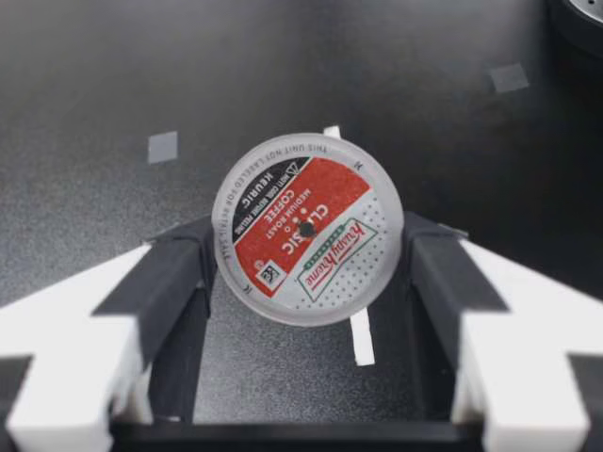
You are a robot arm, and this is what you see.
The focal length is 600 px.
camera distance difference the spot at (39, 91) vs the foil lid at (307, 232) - 306 mm
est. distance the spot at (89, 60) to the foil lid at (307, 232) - 369 mm
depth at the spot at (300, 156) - 121 mm
